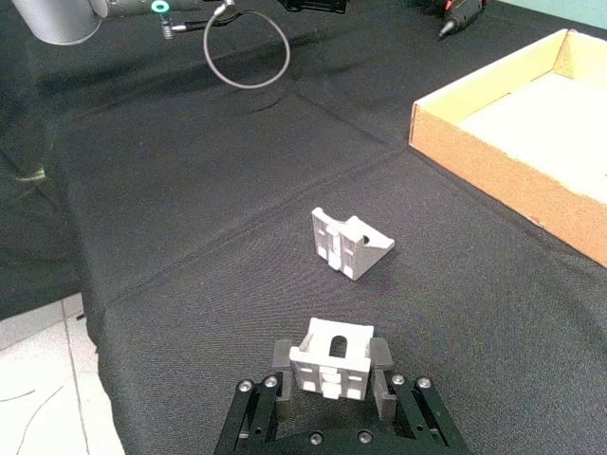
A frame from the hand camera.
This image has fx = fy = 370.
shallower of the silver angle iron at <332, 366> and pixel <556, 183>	silver angle iron at <332, 366>
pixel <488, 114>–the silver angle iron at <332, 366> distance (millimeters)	297
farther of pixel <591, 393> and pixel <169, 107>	pixel <169, 107>
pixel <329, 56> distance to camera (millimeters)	446
